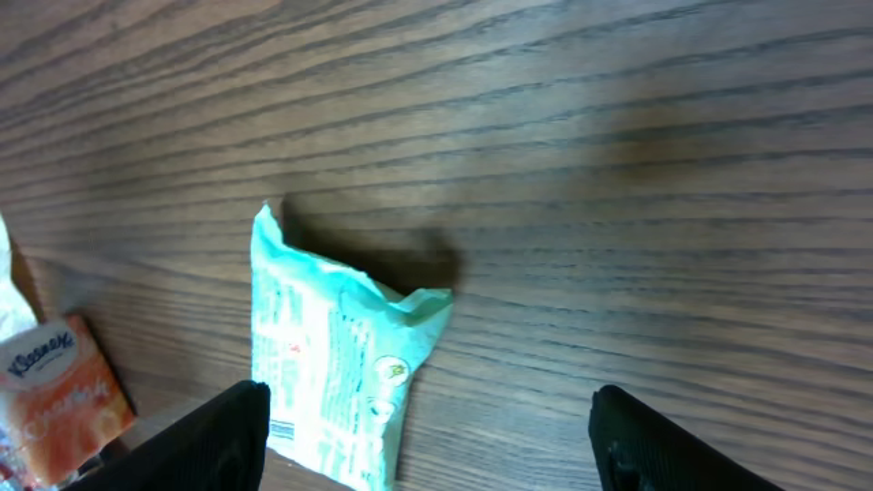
1. Check the distance from my fingertips to the packet at x=344, y=336. I need it in mm. Digits only.
65
2. Tell me whether the jaws would still fall short of the orange tissue pack once pushed 40 millimetres along their axis. Write 1 for yes and 0 for no.
1
3. To center the gripper on the orange tissue pack, go left or right?
left
